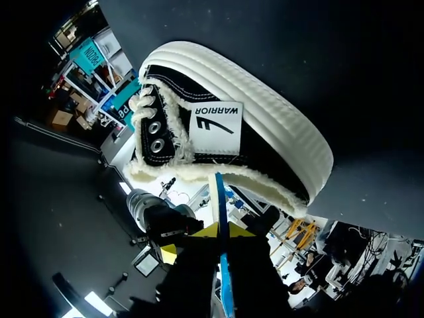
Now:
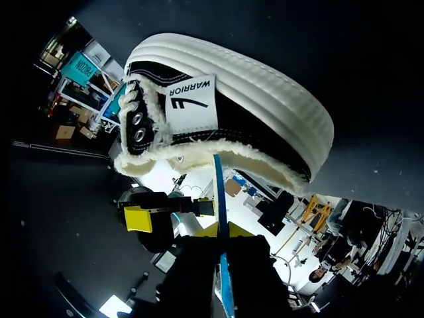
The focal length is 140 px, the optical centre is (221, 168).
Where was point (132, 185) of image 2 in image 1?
[120, 183]
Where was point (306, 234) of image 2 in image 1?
[289, 250]
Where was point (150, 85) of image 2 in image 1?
[171, 95]
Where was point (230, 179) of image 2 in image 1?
hidden
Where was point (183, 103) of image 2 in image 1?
[209, 124]
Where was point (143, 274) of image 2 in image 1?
[122, 274]
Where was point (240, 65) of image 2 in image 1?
[265, 97]
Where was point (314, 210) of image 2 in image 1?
[299, 227]
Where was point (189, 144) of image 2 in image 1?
[212, 166]
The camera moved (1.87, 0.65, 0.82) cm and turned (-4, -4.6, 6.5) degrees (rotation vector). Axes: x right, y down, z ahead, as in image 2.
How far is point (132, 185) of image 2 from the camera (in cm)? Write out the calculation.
Match in image 1: (120, 183)
Lens distortion: too large to triangulate
Depth by eye ≈ 303.0 cm
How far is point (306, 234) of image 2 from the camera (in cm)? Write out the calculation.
Match in image 1: (289, 250)
Lens distortion: too large to triangulate
Depth by eye ≈ 237.2 cm
